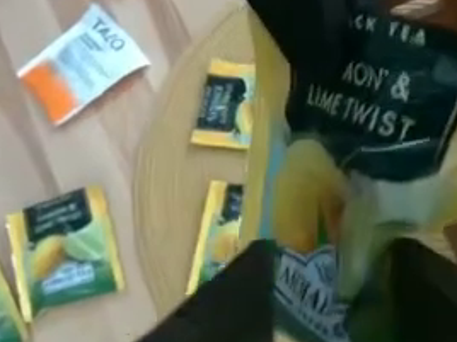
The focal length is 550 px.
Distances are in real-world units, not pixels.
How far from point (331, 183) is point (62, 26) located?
38.8cm

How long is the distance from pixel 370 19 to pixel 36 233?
323 mm

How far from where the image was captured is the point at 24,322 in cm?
35.5

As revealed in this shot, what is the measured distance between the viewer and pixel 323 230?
0.11 metres

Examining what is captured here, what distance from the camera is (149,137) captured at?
1.282ft

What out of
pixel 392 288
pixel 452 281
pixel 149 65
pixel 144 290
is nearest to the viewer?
pixel 452 281

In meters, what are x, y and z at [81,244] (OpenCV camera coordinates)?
(-0.093, 0.047, 0.367)

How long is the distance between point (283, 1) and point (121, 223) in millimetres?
288

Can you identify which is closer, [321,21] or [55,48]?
[321,21]

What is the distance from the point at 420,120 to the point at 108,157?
1.049 ft

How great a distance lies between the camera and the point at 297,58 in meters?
0.11

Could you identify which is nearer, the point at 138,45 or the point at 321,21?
the point at 321,21

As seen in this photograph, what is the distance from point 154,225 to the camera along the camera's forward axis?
36.4 centimetres

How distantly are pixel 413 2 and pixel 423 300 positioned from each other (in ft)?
1.03

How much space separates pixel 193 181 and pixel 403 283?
0.28 metres

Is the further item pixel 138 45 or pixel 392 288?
pixel 138 45

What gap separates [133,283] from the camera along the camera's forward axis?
0.35m

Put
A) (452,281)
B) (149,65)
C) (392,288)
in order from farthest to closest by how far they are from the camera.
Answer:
(149,65), (392,288), (452,281)

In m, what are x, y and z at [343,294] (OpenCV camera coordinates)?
(0.023, 0.025, 0.108)

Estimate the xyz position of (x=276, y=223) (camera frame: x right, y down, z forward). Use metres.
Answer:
(0.011, 0.011, 0.117)

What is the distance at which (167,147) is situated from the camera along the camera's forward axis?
1.261 feet

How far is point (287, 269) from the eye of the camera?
0.12m

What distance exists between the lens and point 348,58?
10.1cm
